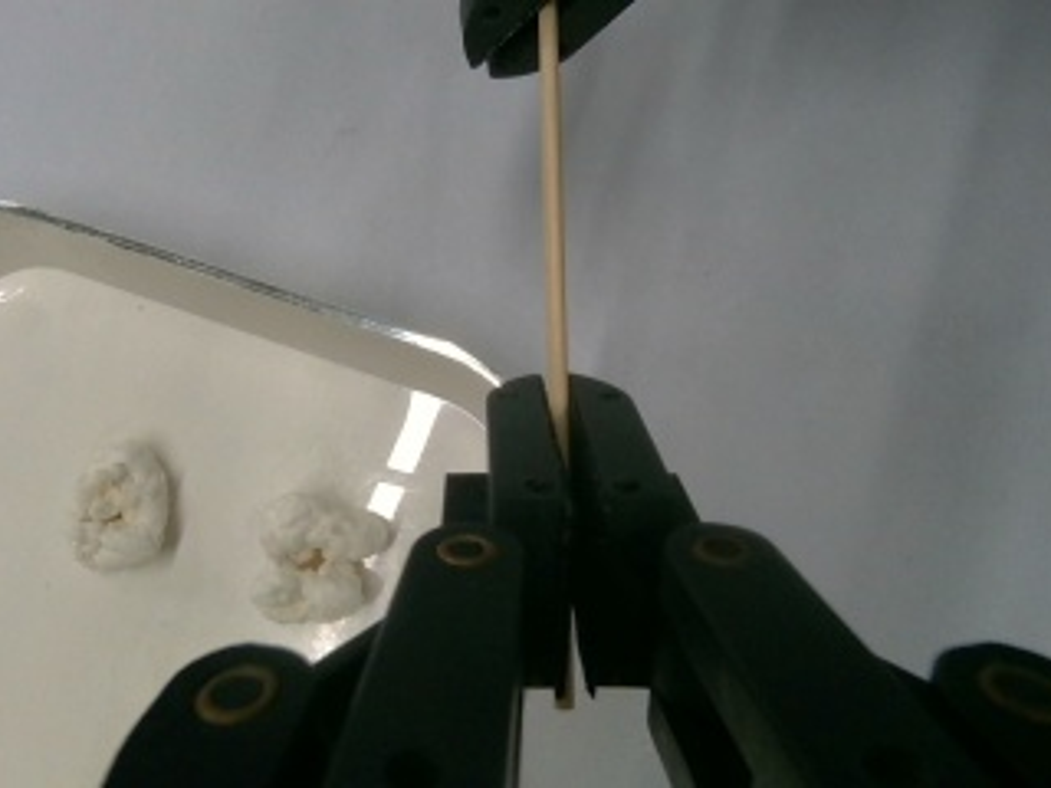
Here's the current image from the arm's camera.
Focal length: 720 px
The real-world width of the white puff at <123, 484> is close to 2 cm.
